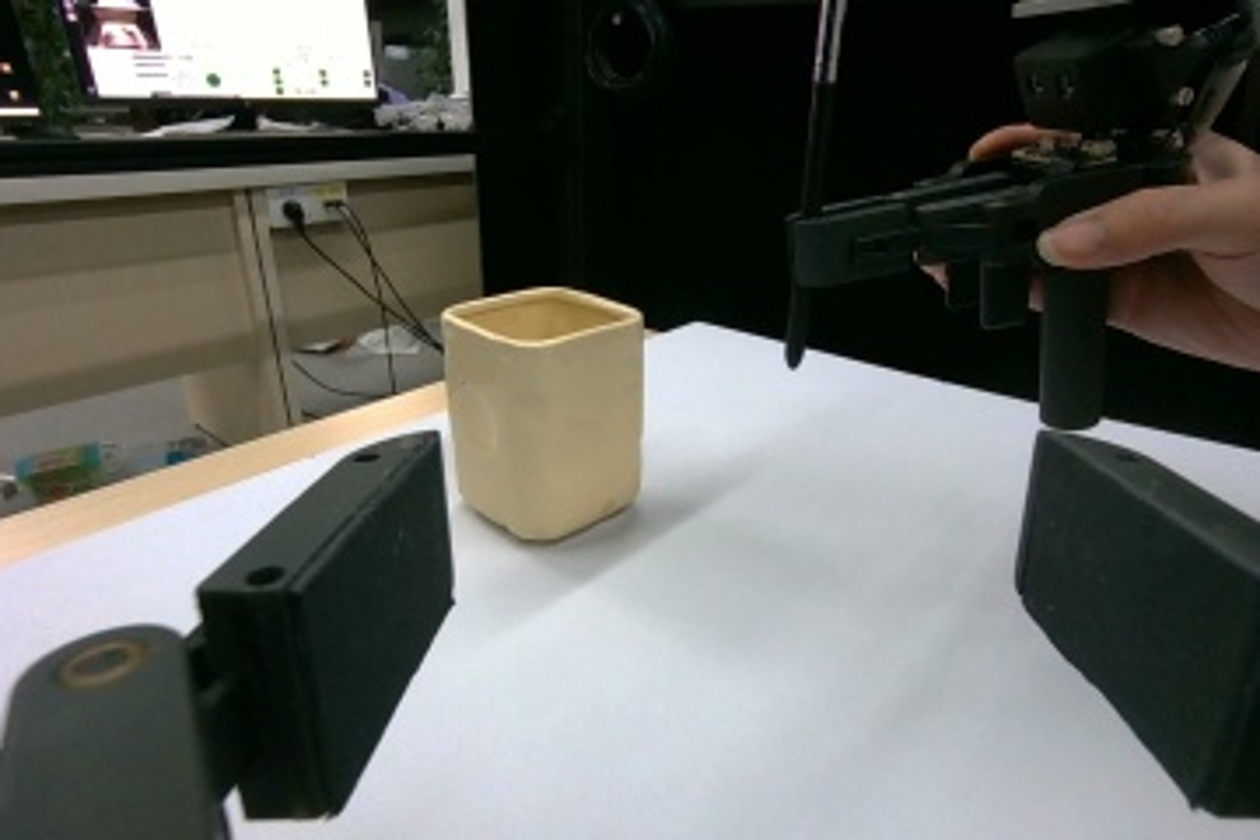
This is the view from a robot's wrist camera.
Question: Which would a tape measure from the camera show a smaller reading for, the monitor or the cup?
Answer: The cup.

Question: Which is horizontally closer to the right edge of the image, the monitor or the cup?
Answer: The cup.

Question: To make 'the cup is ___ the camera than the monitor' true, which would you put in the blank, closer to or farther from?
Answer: Closer to.

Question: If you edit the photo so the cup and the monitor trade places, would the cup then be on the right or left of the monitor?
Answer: Left.

